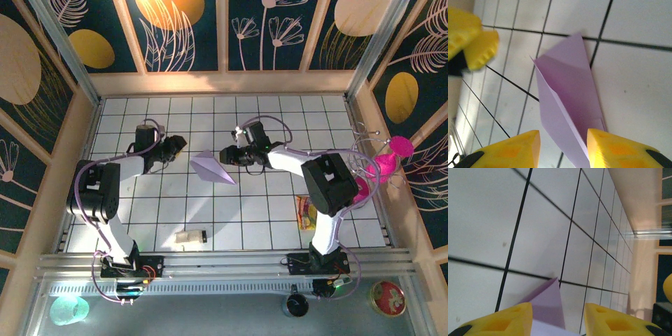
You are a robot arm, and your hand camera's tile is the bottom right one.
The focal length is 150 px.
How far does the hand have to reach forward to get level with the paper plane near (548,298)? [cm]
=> 8 cm
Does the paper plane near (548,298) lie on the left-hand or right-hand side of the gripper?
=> left
